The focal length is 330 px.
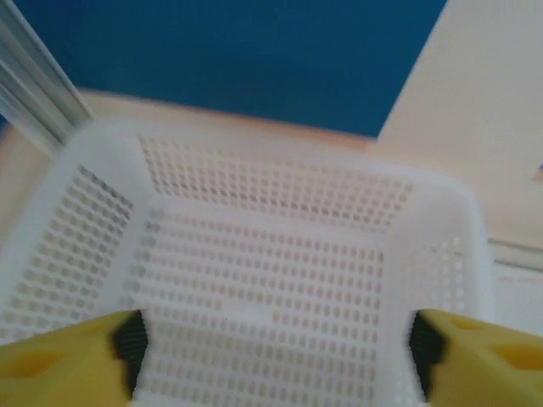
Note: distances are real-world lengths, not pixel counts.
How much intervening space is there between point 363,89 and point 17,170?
0.275 metres

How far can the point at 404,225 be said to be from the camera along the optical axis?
1.006ft

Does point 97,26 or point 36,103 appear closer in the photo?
point 97,26

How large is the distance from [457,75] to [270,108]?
0.122 meters

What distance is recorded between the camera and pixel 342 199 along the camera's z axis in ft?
0.988

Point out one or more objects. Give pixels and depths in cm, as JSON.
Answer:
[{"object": "sorting basket", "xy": [254, 140], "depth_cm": 28.1}]

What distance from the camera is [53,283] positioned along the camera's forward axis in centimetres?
26.3

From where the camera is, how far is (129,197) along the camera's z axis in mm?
333

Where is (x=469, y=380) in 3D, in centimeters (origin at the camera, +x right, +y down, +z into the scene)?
(4.1, 3.6, 6.8)

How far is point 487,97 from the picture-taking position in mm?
197

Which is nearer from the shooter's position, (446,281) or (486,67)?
(486,67)

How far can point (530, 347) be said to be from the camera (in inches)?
2.76

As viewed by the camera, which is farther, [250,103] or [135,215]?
[135,215]

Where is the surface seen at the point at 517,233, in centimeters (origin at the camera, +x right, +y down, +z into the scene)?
(25.6, 3.2, 34.4)

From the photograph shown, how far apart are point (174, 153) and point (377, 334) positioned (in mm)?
252

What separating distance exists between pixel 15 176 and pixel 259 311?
0.778ft

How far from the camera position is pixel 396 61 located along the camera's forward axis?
187 mm

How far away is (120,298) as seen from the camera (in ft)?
1.038
